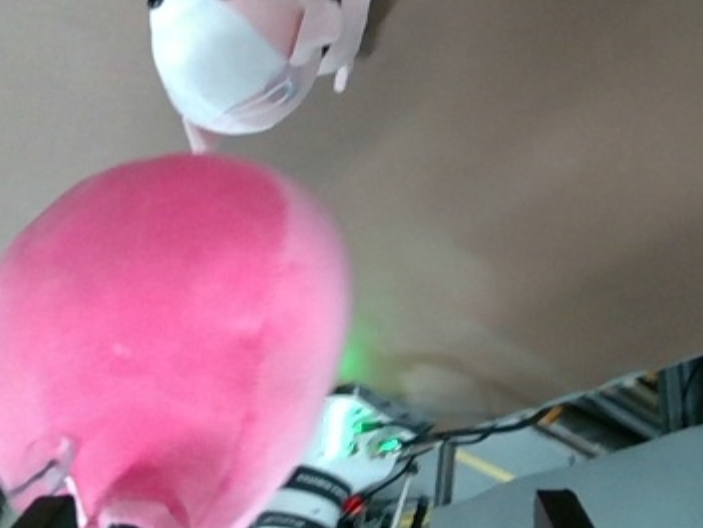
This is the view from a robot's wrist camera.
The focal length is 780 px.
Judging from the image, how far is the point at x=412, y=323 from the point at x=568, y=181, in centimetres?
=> about 31.4 centimeters
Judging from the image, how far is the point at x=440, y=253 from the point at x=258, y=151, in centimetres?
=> about 22.6 centimeters
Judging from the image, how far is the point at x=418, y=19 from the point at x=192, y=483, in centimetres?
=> about 43.0 centimeters
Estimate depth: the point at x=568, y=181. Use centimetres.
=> about 71.1 centimeters
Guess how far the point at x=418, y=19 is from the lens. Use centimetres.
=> about 59.5 centimeters
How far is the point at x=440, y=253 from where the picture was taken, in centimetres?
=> about 83.3 centimeters
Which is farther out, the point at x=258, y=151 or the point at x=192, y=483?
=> the point at x=258, y=151
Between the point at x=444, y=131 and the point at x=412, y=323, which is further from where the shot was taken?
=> the point at x=412, y=323
